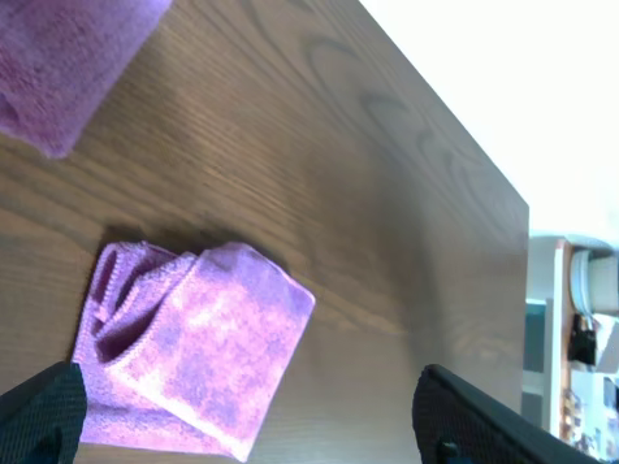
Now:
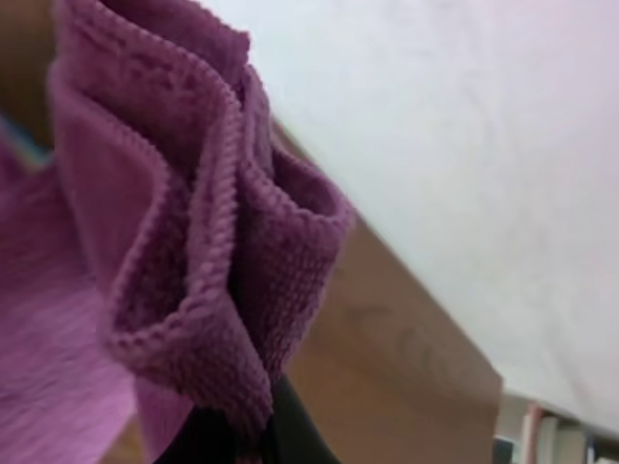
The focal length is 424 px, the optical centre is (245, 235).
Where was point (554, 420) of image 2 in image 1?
[586, 252]
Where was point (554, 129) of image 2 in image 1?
out of view
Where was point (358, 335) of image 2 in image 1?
[374, 122]
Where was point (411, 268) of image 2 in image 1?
[420, 68]
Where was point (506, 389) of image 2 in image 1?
[535, 226]
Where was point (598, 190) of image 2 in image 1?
out of view
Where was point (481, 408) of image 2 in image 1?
[511, 230]
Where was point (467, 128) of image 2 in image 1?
out of view
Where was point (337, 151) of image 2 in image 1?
out of view
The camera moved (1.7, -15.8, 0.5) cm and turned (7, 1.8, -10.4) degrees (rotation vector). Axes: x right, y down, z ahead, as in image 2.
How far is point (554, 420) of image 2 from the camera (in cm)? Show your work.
In image 1: (586, 252)
Lens distortion: small
With the camera's turn undone = (586, 252) rotated by (-7, -1.8, 10.4) degrees = (558, 363)
Parallax in y = 363 − 420 = -57 px
Pixels from centre = 363 − 235 = 128 px
Depth = (focal length × move down − pixels from centre × move ahead) ÷ parallax = (424 × (-15.8) − 128 × 0.5) ÷ (-57) = (-6699.2 − 64) ÷ (-57) = -6763.2 ÷ (-57) = 118.7 cm
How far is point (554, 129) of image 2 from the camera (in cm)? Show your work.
In image 1: out of view, so can't triangulate
Estimated depth ≈ 34.1 cm
